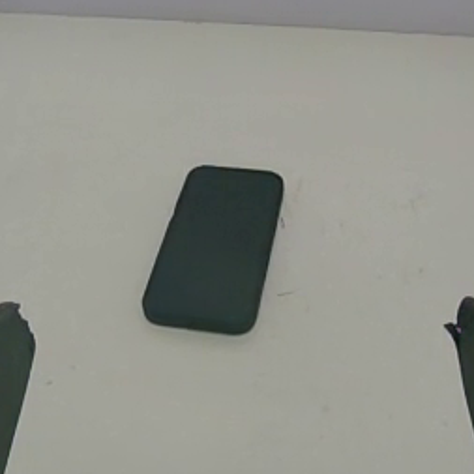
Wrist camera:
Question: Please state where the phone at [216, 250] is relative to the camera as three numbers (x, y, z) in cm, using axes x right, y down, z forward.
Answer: -2.3, 1.3, 51.0

